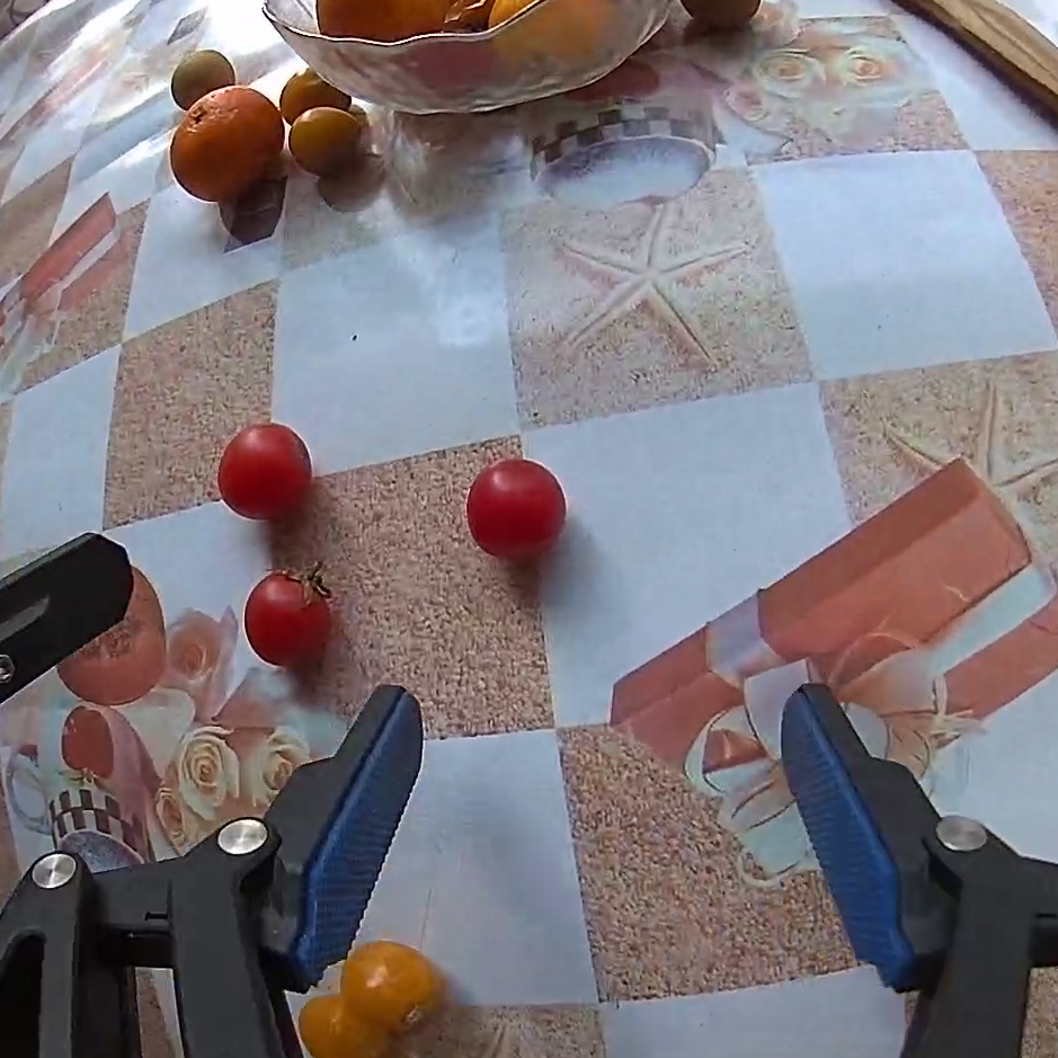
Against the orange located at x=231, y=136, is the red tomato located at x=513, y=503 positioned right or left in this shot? Right.
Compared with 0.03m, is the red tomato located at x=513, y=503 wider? No.
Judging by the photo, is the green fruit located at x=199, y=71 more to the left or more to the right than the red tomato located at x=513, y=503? Left.
